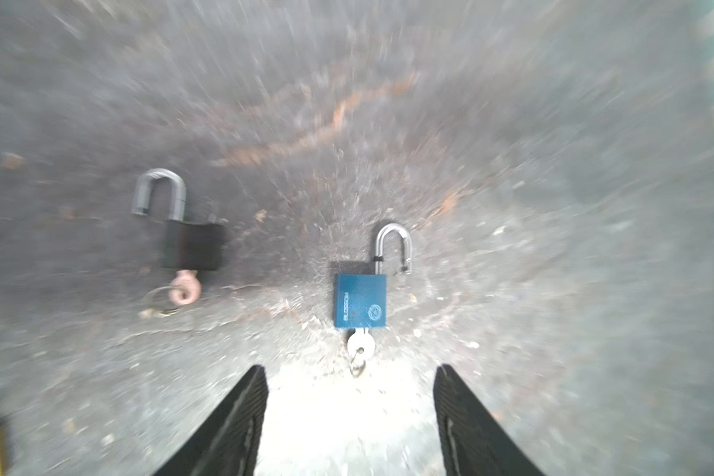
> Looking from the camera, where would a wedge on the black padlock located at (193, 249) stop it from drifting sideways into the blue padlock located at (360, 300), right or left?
Right.
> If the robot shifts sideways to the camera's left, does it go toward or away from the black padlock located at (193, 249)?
Toward.
